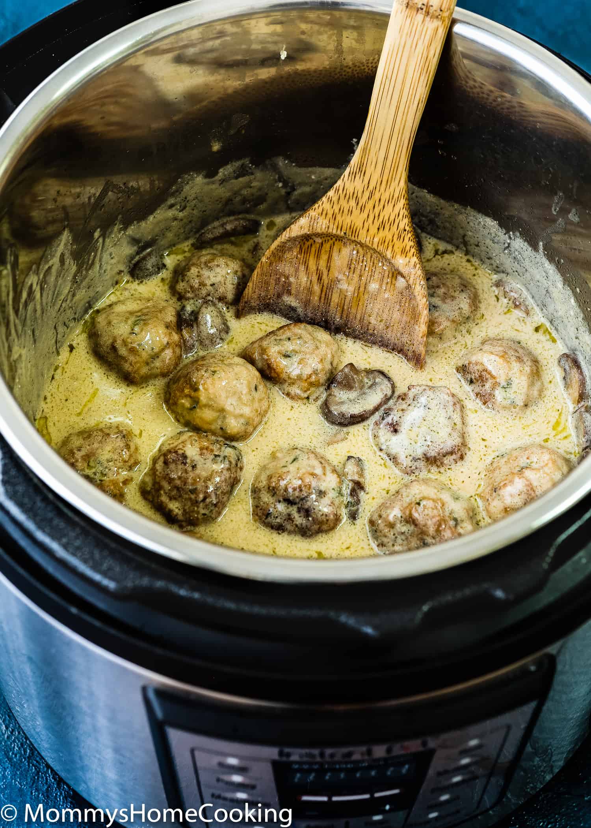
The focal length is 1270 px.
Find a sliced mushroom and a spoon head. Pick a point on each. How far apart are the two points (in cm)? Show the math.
Sliced mushroom: pixel (356, 395), depth ≈ 50.8 cm
Spoon head: pixel (344, 291), depth ≈ 52.5 cm
Offset in the image plane ≈ 4.4 cm
Depth offset = 52.5 - 50.8 = 1.7 cm
Distance = sqrt(offset in the image plane^2 + depth offset^2) = sqrt(4.4^2 + 1.7^2) = 4.7 cm
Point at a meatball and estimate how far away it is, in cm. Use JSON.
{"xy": [420, 517], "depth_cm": 45.0}
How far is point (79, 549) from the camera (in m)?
0.359
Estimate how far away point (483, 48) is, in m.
0.479
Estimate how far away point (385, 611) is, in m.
0.350
